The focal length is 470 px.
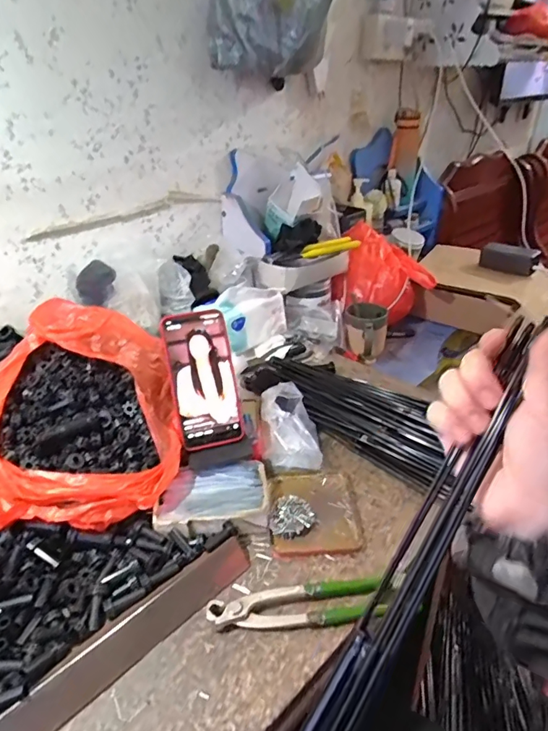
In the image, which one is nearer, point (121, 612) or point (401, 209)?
point (121, 612)

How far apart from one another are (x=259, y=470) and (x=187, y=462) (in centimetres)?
8.8

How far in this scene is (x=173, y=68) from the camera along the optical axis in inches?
31.35

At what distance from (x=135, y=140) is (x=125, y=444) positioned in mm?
546

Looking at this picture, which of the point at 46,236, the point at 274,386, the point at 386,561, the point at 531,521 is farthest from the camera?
the point at 46,236

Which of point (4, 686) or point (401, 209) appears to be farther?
point (401, 209)

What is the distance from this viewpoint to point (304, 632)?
44.0 cm

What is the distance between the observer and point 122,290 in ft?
2.498

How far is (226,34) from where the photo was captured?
0.797 meters

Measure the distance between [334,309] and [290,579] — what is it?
0.570m

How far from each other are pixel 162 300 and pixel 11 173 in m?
0.290

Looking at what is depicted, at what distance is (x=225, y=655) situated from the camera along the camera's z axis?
423mm

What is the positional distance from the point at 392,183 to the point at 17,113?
38.77 inches

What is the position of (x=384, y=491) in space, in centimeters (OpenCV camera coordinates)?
(14.0, 15.9, 59.5)

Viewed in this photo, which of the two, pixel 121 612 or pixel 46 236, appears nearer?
pixel 121 612

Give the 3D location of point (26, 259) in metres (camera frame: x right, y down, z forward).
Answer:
(-0.397, -0.170, 0.755)

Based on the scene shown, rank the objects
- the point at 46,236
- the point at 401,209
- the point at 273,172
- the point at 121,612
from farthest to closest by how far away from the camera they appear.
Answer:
the point at 401,209, the point at 273,172, the point at 46,236, the point at 121,612

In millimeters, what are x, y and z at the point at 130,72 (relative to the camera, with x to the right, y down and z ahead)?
(-229, -470, 753)

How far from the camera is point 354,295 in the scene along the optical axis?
3.322ft

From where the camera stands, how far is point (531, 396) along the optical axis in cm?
25.2

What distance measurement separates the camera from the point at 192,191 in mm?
919

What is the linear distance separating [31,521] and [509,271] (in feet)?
3.810

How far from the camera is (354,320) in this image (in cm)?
93.2
